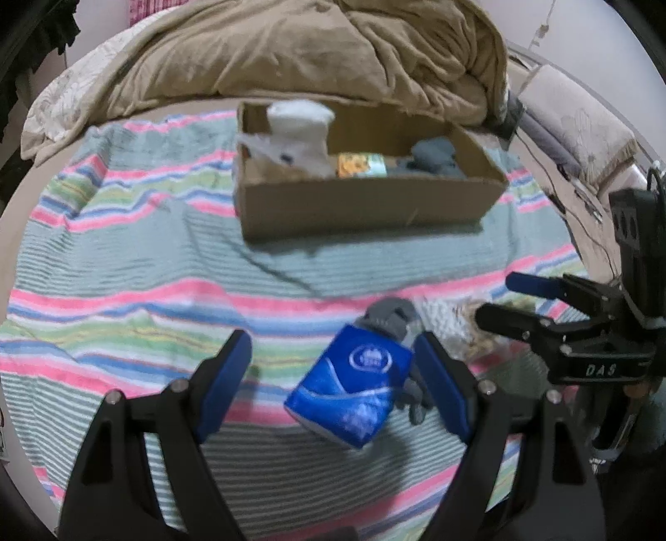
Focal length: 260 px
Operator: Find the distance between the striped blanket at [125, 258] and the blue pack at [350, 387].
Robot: ~7.9 inches
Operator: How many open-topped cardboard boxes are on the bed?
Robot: Just one
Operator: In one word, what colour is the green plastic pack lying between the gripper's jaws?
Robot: Blue
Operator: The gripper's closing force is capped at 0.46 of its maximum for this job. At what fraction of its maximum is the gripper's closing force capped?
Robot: The closing force is capped at 0.46 of its maximum.
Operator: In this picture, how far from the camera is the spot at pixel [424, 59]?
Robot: ~14.7 inches
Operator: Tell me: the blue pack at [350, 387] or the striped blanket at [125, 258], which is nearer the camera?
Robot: the blue pack
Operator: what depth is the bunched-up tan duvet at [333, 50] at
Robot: ~13.6 inches
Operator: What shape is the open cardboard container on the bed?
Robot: Rectangular
